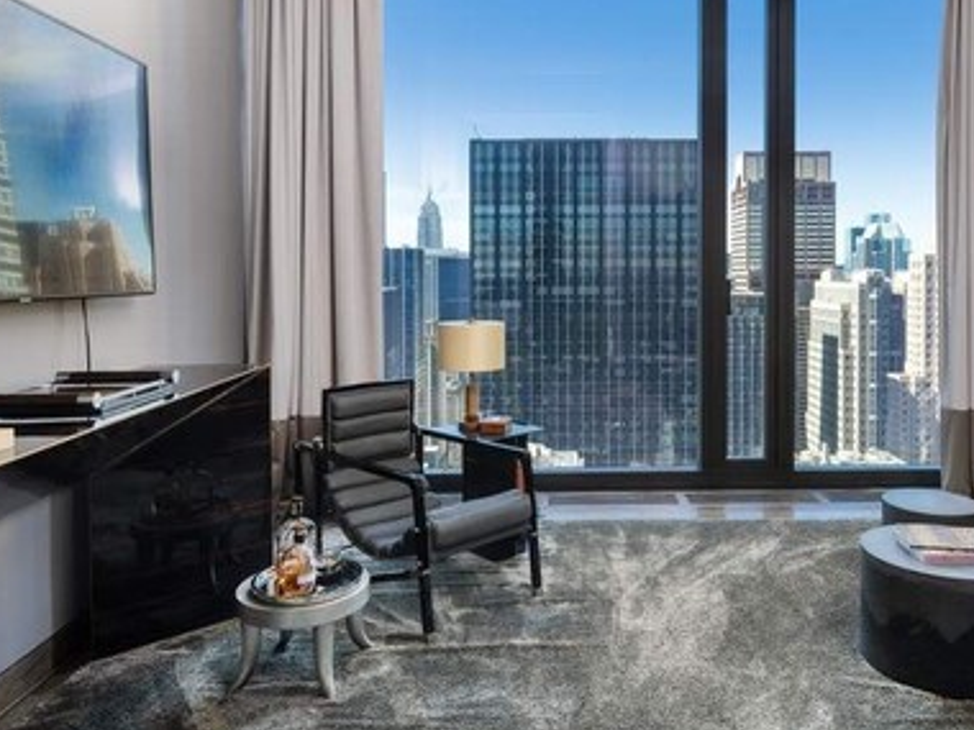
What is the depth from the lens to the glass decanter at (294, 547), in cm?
225.0
